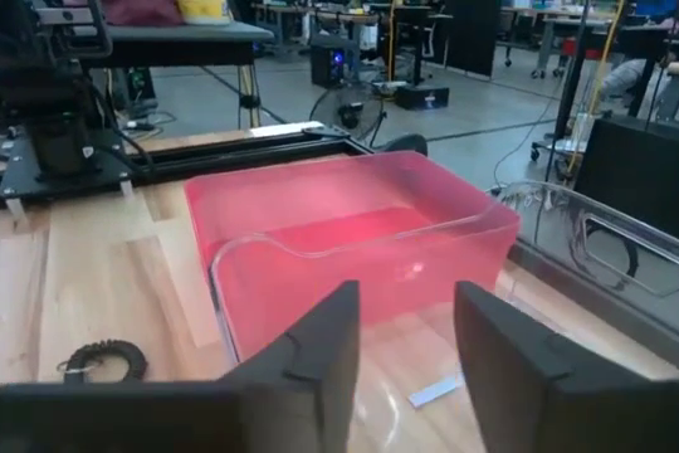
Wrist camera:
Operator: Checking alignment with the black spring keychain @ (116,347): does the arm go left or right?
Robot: left
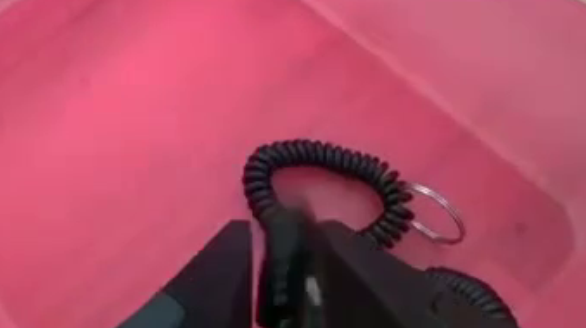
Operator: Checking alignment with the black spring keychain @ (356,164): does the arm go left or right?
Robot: right
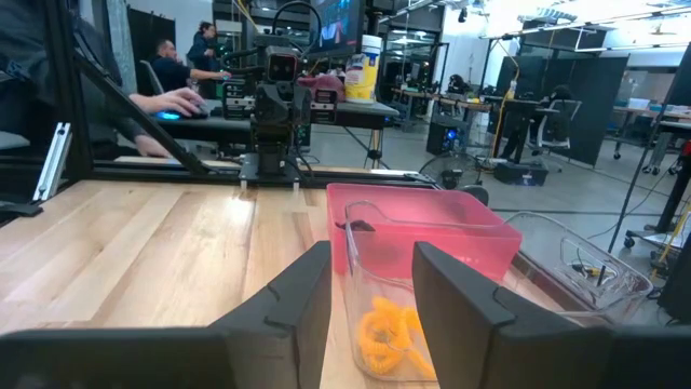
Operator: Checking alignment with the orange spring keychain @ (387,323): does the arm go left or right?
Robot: right
